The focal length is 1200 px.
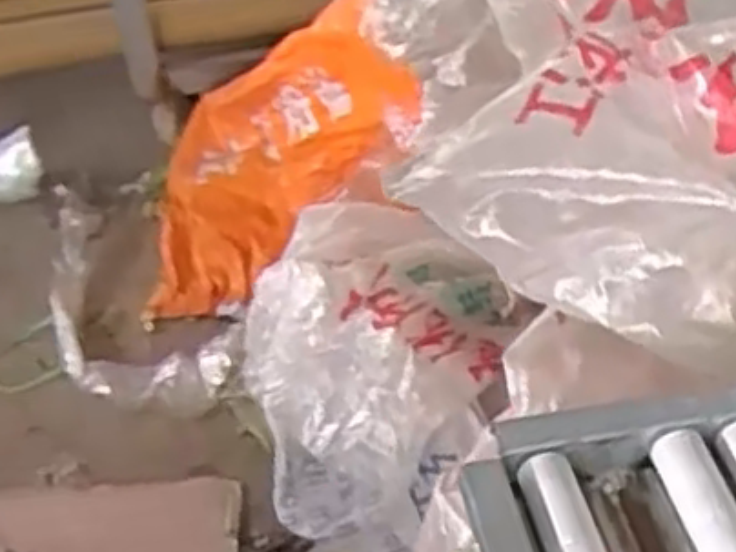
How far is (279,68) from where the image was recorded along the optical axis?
1.795 m

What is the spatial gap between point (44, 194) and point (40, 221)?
9.6cm

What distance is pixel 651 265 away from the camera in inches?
38.66

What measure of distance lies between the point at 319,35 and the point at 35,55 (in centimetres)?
64.5

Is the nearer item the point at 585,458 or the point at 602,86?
the point at 585,458

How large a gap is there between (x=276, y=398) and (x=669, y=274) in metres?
0.612

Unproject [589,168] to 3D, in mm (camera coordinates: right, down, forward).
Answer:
(192, -93, 1039)

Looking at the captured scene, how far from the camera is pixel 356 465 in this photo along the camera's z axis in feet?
4.523

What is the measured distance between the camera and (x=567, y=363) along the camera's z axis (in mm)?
1099

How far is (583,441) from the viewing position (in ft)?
2.895

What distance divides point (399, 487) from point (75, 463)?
0.570m

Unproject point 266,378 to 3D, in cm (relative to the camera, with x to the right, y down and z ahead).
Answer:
(-12.2, 12.3, 144.4)

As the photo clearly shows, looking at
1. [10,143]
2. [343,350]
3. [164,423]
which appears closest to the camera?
[343,350]

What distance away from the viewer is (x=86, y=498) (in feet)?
5.449

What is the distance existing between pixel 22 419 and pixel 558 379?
1004 mm

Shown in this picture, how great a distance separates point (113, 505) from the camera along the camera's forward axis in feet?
5.409

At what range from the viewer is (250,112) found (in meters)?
1.907

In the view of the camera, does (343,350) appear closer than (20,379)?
Yes

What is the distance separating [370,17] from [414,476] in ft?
1.852

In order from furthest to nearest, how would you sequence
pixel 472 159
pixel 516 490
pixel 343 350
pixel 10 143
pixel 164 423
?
pixel 10 143 → pixel 164 423 → pixel 343 350 → pixel 472 159 → pixel 516 490

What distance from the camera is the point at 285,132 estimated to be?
6.095 ft

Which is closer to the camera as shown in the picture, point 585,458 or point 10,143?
point 585,458

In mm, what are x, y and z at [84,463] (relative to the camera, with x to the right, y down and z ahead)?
(-412, 273, 1741)
